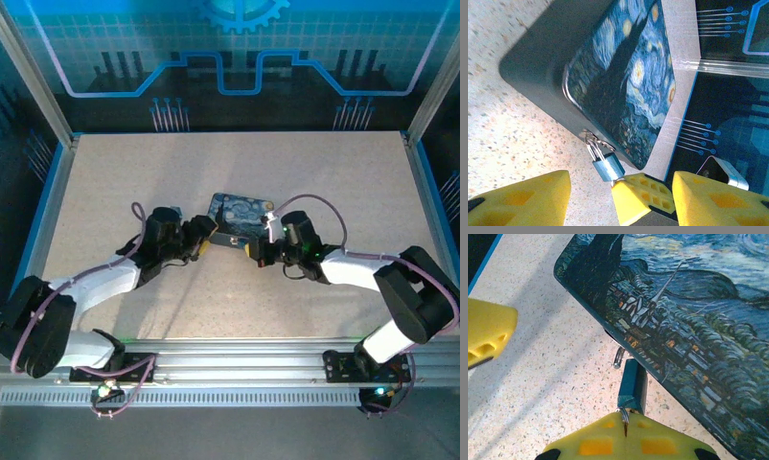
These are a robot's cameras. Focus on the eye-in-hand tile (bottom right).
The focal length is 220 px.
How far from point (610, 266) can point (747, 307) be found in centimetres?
7.3

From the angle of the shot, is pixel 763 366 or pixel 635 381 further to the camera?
pixel 635 381

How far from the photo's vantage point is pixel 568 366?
8.99 inches

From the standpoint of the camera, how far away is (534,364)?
0.266 metres

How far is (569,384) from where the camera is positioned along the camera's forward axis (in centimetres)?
21.9

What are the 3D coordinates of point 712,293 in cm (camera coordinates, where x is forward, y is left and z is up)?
(8.0, -3.5, 2.0)

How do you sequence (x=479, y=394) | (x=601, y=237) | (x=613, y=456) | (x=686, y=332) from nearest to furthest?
(x=613, y=456), (x=686, y=332), (x=601, y=237), (x=479, y=394)

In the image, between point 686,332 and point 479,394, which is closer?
point 686,332

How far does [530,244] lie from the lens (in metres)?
0.393

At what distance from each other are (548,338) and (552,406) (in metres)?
0.085

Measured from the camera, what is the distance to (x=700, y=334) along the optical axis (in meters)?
0.078

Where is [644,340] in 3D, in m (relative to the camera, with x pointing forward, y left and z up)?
(0.090, -0.011, 0.003)

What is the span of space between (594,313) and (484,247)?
0.615 m

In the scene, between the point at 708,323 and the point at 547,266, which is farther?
the point at 547,266

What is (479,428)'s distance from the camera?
294 mm

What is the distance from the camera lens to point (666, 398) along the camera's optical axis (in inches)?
6.12

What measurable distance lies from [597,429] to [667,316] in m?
0.051

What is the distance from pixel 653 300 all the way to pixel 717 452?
99 mm

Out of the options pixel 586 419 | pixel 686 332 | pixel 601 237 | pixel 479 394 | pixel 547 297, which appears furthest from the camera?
pixel 479 394

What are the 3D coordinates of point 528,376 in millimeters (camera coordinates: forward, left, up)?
(264, 109, -36)

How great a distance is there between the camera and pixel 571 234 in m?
0.314

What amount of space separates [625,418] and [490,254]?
2.093 ft

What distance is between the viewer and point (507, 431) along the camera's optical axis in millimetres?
255
